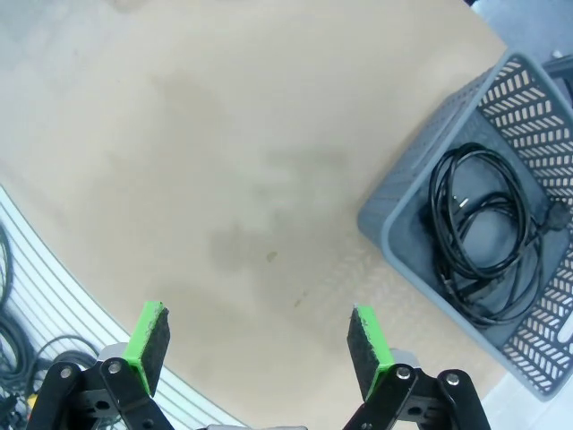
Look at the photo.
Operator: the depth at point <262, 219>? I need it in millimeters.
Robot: 334
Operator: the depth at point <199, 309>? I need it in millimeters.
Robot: 344
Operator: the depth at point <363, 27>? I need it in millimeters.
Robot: 312
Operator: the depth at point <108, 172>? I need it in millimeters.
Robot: 327
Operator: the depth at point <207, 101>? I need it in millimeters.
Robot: 321
